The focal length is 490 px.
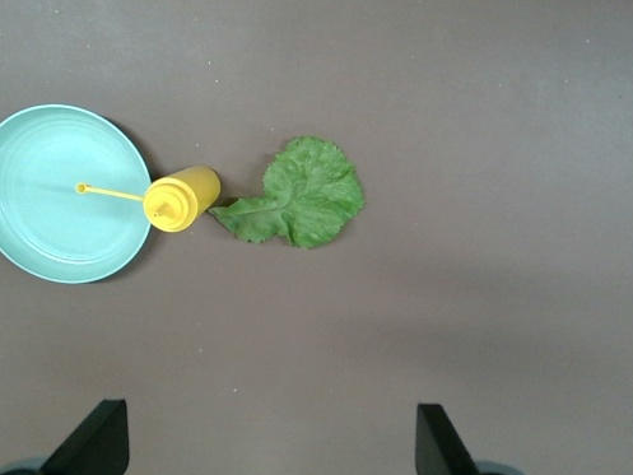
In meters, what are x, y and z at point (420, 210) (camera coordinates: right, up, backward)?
(0.120, 0.031, -0.567)

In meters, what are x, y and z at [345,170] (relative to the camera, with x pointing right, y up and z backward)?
(0.032, 0.075, -0.549)

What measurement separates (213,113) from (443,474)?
48.9 centimetres

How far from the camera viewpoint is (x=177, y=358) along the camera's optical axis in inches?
23.77

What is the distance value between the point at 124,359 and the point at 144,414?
0.254ft

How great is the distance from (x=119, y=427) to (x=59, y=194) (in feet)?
1.58

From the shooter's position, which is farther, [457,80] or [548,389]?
[548,389]

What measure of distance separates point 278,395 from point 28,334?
0.32 metres

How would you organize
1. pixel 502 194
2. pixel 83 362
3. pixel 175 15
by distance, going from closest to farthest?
pixel 175 15
pixel 502 194
pixel 83 362

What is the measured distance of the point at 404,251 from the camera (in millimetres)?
577

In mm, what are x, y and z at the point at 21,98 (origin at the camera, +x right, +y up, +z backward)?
(-328, 154, -536)

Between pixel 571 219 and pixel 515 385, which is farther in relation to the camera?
pixel 515 385

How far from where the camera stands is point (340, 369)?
60.8 cm

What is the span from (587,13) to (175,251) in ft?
1.72

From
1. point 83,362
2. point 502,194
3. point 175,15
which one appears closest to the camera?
point 175,15

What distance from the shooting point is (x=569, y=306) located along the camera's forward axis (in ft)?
1.94

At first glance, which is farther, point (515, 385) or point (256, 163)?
point (515, 385)

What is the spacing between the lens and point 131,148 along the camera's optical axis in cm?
52.7

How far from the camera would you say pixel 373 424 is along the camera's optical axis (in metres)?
0.62

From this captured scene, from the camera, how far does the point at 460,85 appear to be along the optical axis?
538mm

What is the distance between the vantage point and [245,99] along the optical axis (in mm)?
540

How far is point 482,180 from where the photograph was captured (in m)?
0.56

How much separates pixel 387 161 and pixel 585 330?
319mm
